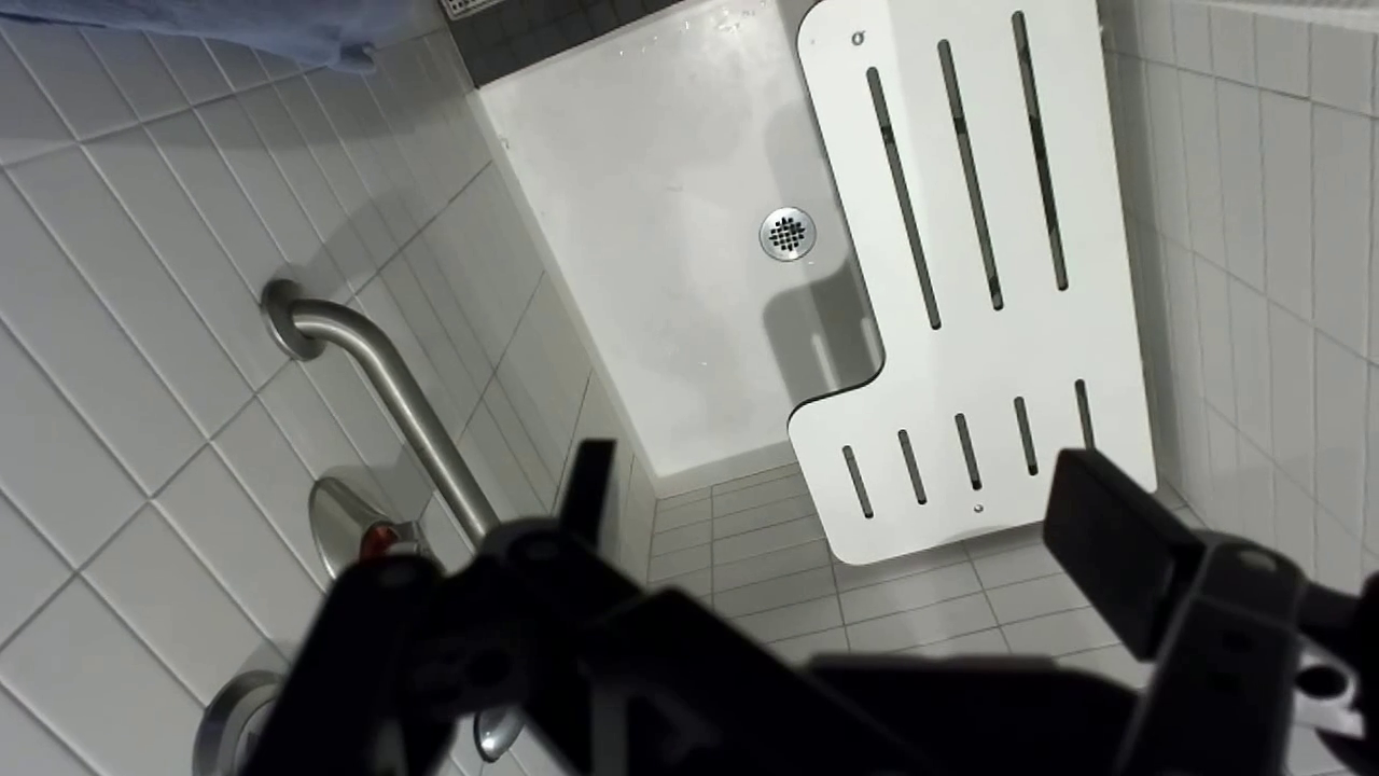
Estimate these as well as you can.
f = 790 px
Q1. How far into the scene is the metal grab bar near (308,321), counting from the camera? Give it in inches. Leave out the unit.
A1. 29.4

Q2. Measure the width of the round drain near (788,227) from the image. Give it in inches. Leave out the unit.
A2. 4.3

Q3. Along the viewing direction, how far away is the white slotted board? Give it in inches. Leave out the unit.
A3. 47.1

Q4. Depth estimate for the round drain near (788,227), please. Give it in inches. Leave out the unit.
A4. 63.6

